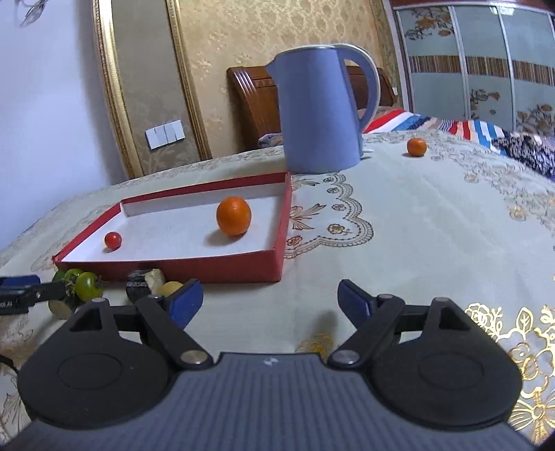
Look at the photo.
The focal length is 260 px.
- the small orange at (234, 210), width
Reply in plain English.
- Probably around 1.5 in.
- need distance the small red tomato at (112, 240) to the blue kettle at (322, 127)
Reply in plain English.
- They're about 15.2 in apart.
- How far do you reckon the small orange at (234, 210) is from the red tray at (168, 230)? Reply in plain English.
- Roughly 5.1 in in a straight line.
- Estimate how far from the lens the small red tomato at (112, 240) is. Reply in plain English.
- The depth is 12.9 in.
